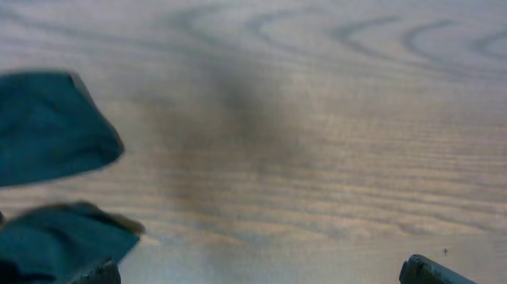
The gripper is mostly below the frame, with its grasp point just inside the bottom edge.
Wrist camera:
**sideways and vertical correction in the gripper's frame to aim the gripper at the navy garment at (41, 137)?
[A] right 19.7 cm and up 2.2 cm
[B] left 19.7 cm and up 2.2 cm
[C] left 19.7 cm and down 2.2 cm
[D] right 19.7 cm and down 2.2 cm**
C

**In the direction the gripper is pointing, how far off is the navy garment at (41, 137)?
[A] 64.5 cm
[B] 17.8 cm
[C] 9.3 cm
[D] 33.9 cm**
B

